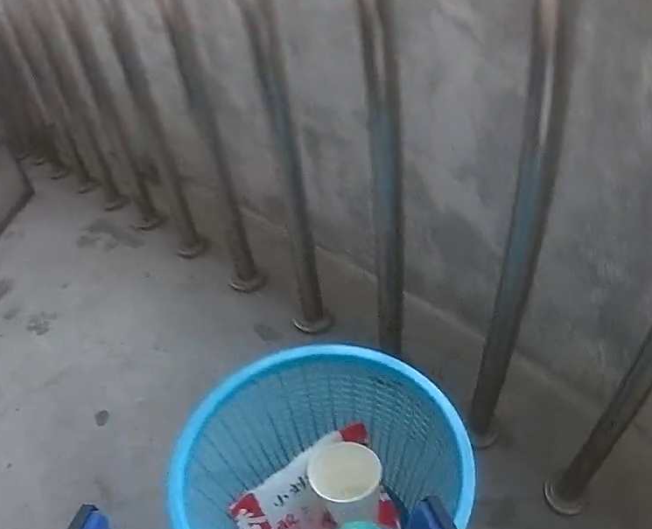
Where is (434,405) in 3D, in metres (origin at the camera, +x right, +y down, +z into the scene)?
(0.095, 0.118, 0.447)

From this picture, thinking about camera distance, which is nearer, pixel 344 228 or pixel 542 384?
pixel 542 384

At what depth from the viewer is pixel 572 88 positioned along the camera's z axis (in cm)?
46.2

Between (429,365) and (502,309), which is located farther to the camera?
(429,365)

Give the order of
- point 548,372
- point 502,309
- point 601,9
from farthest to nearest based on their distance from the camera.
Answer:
point 548,372 → point 502,309 → point 601,9

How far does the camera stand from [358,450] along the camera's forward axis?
51.8cm

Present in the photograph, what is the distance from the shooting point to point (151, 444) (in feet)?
2.229

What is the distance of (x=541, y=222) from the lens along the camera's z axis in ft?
1.381

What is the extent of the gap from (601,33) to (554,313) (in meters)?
0.357

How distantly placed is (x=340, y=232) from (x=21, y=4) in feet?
2.622

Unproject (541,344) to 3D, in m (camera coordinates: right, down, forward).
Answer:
(0.293, 0.096, 0.681)

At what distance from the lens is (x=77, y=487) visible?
0.633m

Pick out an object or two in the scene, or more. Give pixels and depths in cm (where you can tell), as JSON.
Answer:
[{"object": "blue mesh plastic basket", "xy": [209, 501]}, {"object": "white paper cup", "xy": [345, 475], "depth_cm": 50.4}]

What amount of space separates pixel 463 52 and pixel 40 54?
35.13 inches

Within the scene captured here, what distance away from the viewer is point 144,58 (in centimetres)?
82.1

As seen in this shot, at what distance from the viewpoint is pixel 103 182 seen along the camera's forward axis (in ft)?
3.634

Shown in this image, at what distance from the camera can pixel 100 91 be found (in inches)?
33.86

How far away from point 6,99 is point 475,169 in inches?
50.25
